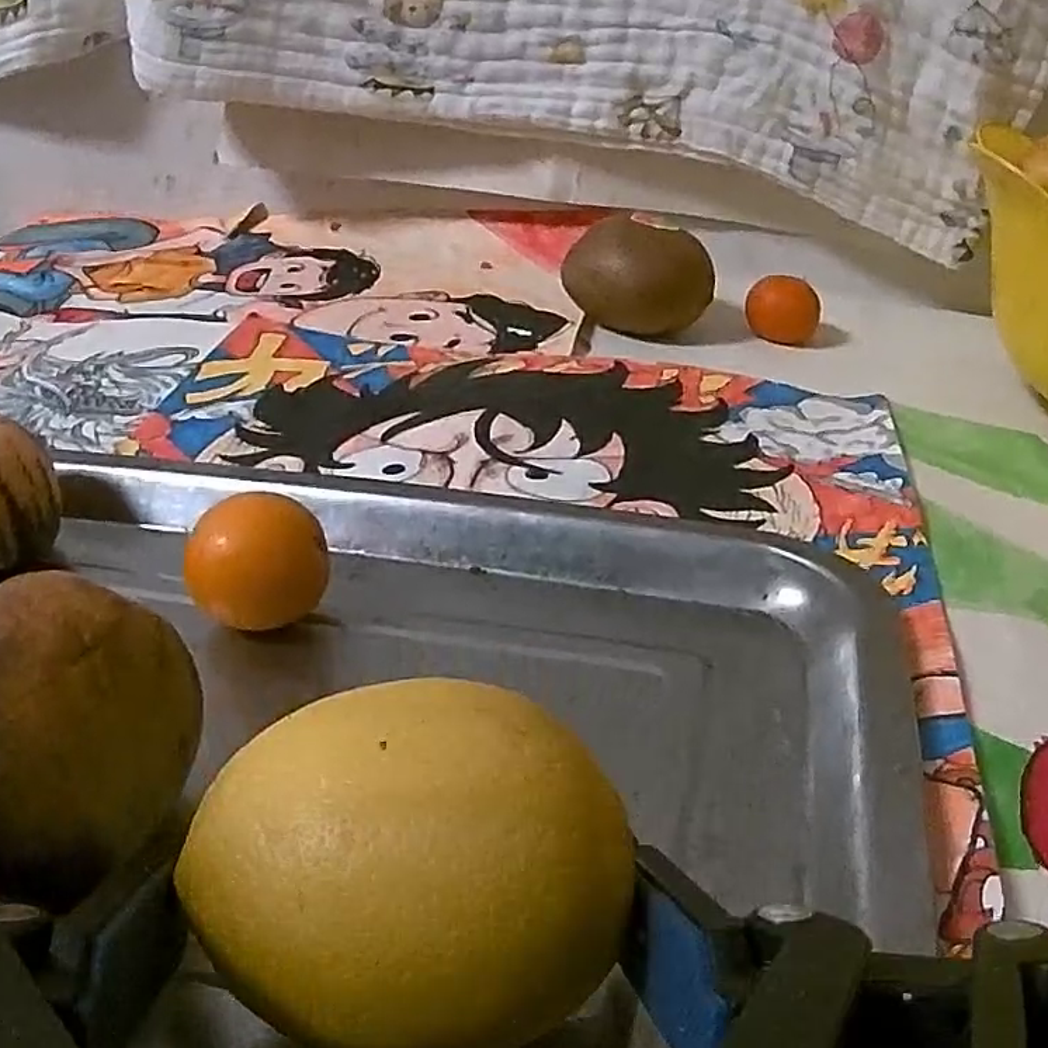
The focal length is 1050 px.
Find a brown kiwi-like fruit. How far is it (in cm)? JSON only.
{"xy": [639, 277], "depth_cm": 41.6}
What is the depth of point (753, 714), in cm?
22.4
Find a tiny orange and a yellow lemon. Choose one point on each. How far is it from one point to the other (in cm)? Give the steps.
Tiny orange: pixel (257, 562), depth ≈ 24.3 cm
Yellow lemon: pixel (405, 873), depth ≈ 11.0 cm
Offset in the image plane ≈ 5.2 cm
Depth offset = 24.3 - 11.0 = 13.3 cm
Distance = √(offset in the image plane² + depth offset²) = √(5.2² + 13.3²) = 14.3 cm
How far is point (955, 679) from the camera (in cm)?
21.9
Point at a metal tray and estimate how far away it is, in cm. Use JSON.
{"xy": [734, 676], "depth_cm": 23.5}
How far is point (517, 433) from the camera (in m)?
0.349
